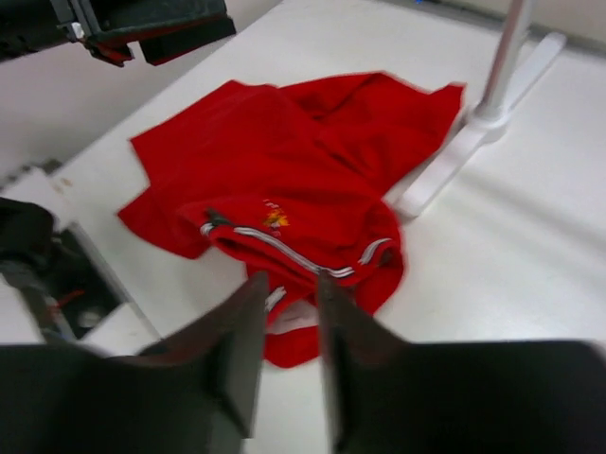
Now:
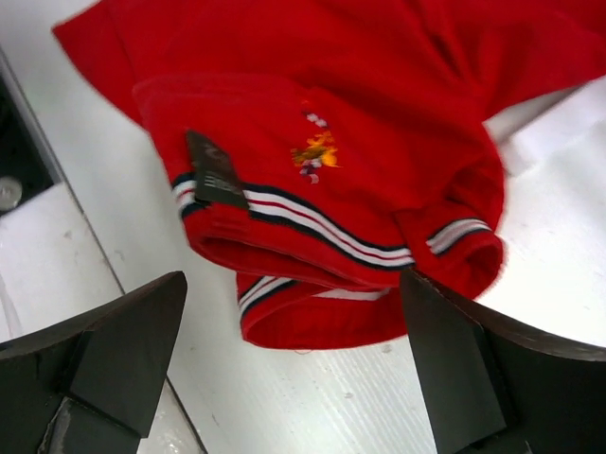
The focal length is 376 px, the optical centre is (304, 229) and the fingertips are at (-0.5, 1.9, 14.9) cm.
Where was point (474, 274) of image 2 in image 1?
[392, 272]
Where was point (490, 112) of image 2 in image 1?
[385, 185]
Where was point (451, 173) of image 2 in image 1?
[361, 218]
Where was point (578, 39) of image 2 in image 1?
[411, 135]
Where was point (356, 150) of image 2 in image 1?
[302, 220]
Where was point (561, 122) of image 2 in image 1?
[431, 179]
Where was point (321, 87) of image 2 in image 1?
[275, 195]
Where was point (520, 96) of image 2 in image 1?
[396, 172]
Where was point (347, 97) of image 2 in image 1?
[294, 197]
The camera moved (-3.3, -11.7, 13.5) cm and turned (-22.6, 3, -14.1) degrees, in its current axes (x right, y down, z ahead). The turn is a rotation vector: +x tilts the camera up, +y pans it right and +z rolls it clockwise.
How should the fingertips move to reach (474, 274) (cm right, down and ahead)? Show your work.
Same point in image 1: (392, 272)
Lens distortion: small
With the camera's turn undone = (392, 272) rotated by (22.6, -3, 14.1) degrees = (378, 141)
Disparity in y = 141 - 274 = -133 px
Pixels from centre = 141 - 229 = -88 px
Depth = (focal length × move down - pixels from centre × move ahead) / disparity = (376 × (-11.7) - (-88) × 13.5) / (-133) = (-4399.2 - (-1188)) / (-133) = -3211.2 / (-133) = 24.1 cm
Right of the camera = (x - centre x) × depth / focal length = (474 - 304) × 24.1 / 376 = 10.9 cm
Down from the camera = (y - centre y) × depth / focal length = (274 - 229) × 24.1 / 376 = 2.9 cm
Offset = (right, down, depth) - fingertips = (10.9, 2.9, 24.1) - (-0.5, 1.9, 14.9) = (11.4, 1.0, 9.2) cm
Between the fingers? no
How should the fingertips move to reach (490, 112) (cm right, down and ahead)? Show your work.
Same point in image 1: (385, 185)
Lens distortion: small
With the camera's turn undone = (385, 185) rotated by (22.6, -3, 14.1) degrees = (402, 44)
Disparity in x = 402 - 490 = -88 px
Pixels from centre = 402 - 304 = 98 px
Depth = (focal length × move right - pixels from centre × move ahead) / disparity = (376 × (-3.3) - 98 × 13.5) / (-88) = (-1240.8 - 1323) / (-88) = -2563.8 / (-88) = 29.1 cm
Right of the camera ≈ 14.6 cm
Down from the camera ≈ -9.2 cm
Offset = (right, down, depth) - fingertips = (14.6, -9.2, 29.1) - (-0.5, 1.9, 14.9) = (15.1, -11.1, 14.2) cm
Between the fingers? no
